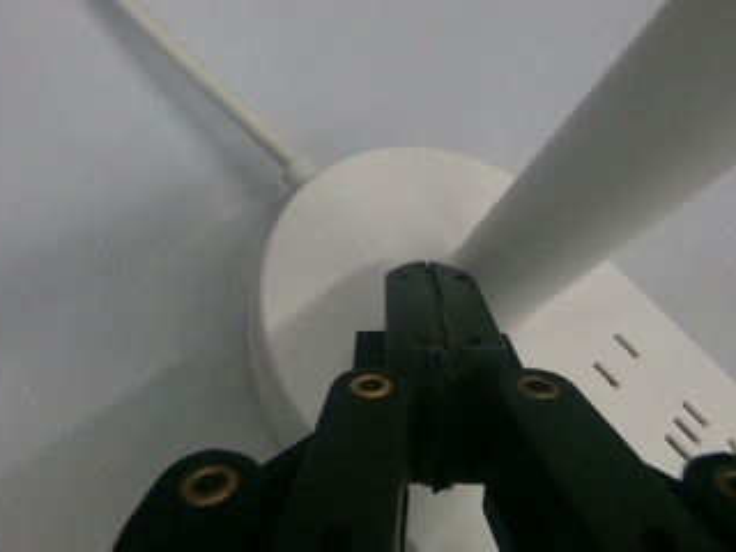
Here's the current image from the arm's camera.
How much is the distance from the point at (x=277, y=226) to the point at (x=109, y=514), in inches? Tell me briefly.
Roughly 2.8 inches in a straight line.

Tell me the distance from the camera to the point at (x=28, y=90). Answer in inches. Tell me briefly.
5.9 inches.

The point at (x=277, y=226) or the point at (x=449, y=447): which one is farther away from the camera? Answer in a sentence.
My answer is the point at (x=277, y=226).

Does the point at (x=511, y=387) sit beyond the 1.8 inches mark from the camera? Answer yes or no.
Yes

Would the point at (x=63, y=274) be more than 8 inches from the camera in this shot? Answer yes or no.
No

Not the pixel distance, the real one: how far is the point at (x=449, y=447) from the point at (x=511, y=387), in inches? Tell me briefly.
About 0.6 inches.

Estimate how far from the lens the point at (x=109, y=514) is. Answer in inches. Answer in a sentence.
It's 4.2 inches away.

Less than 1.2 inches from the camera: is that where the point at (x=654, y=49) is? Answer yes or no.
No

